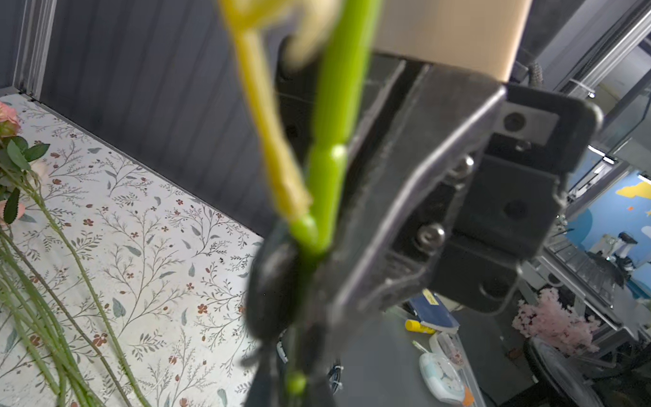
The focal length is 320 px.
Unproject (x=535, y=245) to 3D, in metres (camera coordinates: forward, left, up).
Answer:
(0.113, -0.066, -0.012)

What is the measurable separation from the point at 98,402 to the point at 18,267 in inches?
8.15

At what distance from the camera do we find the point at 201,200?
0.75 metres

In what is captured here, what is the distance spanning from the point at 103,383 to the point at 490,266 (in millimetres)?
485

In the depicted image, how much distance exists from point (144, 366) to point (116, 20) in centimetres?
63.9

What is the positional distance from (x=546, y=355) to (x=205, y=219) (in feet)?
5.33

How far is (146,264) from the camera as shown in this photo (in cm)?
54.6

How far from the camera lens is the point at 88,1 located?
599 millimetres

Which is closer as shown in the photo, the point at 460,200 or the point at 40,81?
the point at 460,200

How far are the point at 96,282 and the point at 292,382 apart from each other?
0.54 m

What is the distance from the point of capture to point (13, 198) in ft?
1.31

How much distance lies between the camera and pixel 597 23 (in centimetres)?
63.7

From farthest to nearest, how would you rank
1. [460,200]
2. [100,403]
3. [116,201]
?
1. [116,201]
2. [100,403]
3. [460,200]

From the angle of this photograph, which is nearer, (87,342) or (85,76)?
(87,342)

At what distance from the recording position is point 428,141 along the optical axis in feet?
0.25

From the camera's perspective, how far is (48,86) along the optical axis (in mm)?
683

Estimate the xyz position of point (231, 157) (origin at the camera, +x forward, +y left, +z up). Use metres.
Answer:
(0.761, 0.235, 0.107)

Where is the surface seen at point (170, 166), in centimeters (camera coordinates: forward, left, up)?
(77.6, 39.9, 8.8)

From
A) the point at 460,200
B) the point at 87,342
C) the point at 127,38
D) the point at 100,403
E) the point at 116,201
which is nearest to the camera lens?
the point at 460,200

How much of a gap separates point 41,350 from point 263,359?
46.7 centimetres

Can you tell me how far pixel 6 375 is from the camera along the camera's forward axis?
341mm

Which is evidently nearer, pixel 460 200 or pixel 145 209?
pixel 460 200

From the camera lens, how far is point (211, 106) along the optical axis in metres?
0.70
